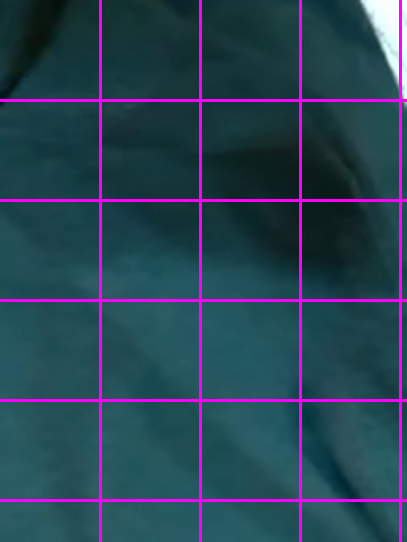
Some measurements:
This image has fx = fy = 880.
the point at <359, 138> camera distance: 222 mm
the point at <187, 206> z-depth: 216 mm
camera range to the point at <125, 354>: 222 mm
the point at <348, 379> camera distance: 244 mm
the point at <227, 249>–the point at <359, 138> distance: 43 mm
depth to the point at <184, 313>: 224 mm
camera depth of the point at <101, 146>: 204 mm
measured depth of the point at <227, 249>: 223 mm
